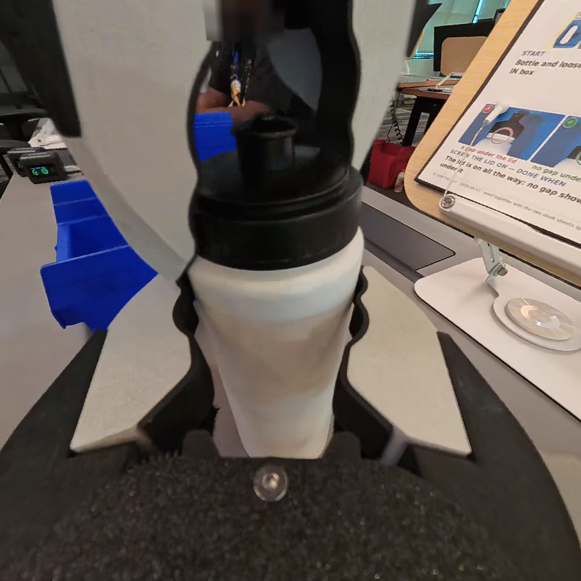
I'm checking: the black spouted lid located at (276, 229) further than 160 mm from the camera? No.
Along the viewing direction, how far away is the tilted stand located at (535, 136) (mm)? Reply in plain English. About 238 mm.
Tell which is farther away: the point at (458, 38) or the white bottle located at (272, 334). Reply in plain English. The point at (458, 38) is more distant.
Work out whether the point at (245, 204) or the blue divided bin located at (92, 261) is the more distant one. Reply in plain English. Looks like the blue divided bin located at (92, 261).
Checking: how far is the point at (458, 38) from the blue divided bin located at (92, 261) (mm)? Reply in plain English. Around 2818 mm.
